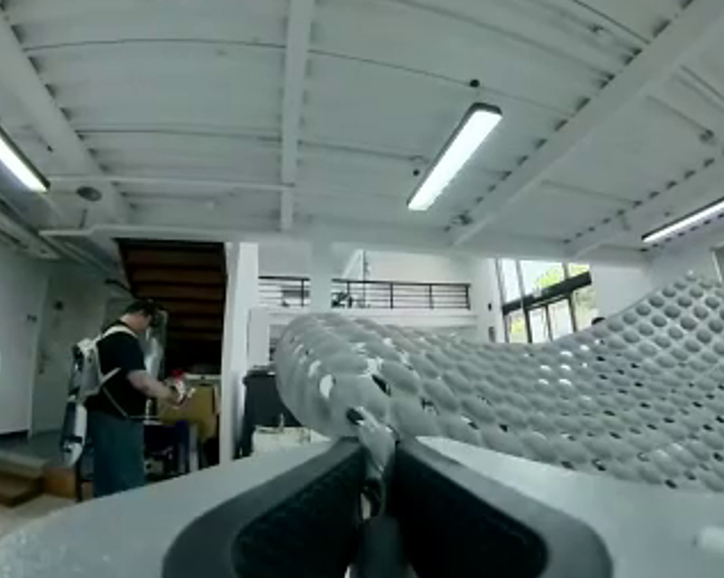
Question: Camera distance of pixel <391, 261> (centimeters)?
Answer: 515.9 cm

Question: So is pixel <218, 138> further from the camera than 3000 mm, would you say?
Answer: no

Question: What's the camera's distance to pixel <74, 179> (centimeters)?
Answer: 213.2 cm

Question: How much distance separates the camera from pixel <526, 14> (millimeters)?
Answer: 1329 mm

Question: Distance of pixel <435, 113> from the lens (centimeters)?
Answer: 208.0 cm

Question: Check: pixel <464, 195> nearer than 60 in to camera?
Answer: no

